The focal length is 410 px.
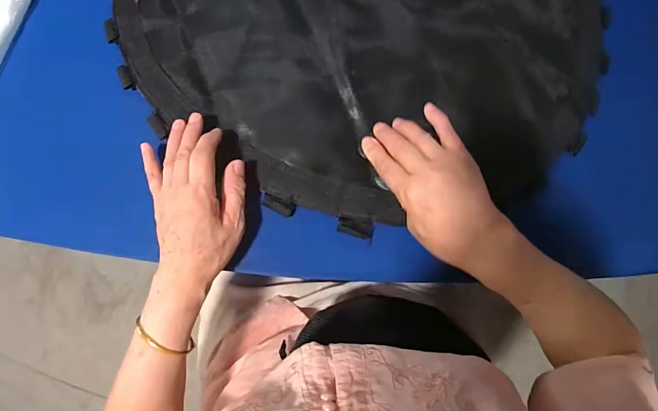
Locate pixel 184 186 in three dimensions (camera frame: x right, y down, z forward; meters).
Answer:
(-0.135, -0.018, 0.361)

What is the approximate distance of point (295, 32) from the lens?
44.4cm

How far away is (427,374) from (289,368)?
12.3cm

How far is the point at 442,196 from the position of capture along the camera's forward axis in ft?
1.141

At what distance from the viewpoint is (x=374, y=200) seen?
426 mm

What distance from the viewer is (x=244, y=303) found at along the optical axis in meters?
0.548

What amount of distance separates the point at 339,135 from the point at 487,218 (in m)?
0.183

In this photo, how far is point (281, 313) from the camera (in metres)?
0.544

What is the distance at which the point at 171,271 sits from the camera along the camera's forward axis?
366 millimetres

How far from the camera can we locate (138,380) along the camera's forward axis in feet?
1.117

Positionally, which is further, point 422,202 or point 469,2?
point 469,2

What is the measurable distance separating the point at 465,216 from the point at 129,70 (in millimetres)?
407

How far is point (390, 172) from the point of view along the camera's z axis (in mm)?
393

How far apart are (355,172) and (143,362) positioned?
0.293 meters

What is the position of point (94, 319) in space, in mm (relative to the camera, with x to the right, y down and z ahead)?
(-760, 401, 1145)

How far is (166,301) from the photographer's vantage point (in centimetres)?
36.2

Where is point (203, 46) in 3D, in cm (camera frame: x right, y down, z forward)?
(-14.4, -18.9, 43.6)

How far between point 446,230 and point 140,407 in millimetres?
339

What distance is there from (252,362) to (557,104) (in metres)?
0.504
